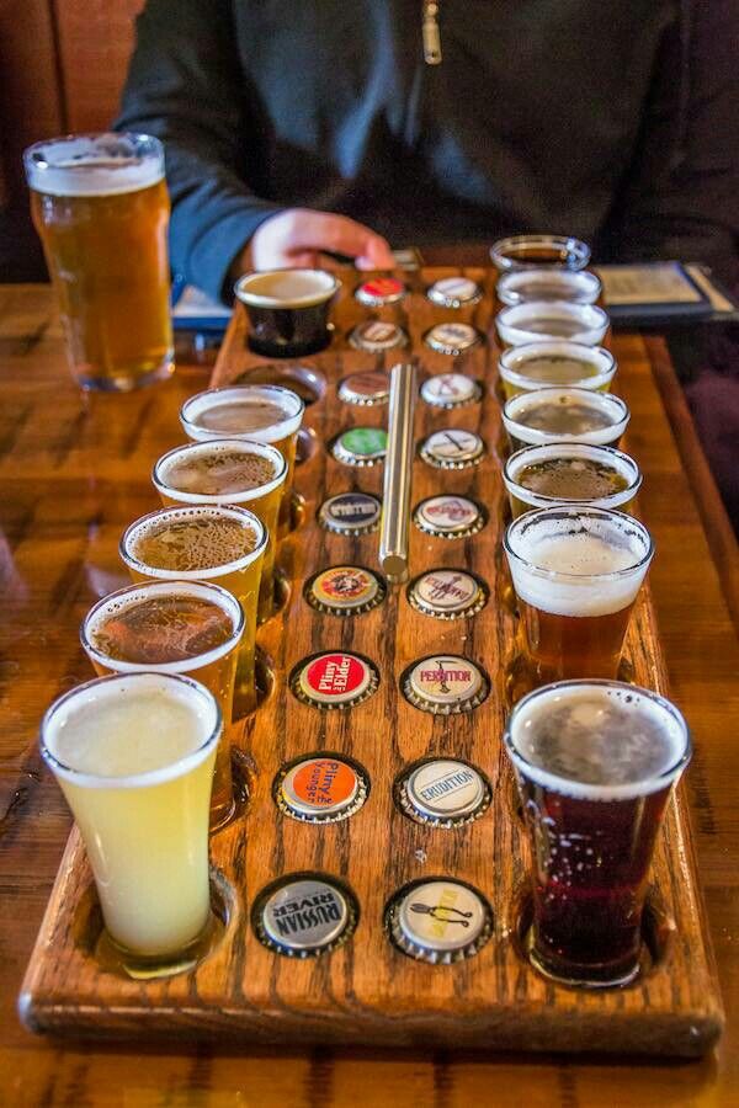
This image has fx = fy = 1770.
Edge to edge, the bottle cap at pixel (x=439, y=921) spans 3.3 cm.
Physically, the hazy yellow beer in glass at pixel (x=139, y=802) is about 8.8 cm in length.
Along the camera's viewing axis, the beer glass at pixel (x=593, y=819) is 51.5 cm out.
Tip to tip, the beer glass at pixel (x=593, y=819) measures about 9.1 cm.
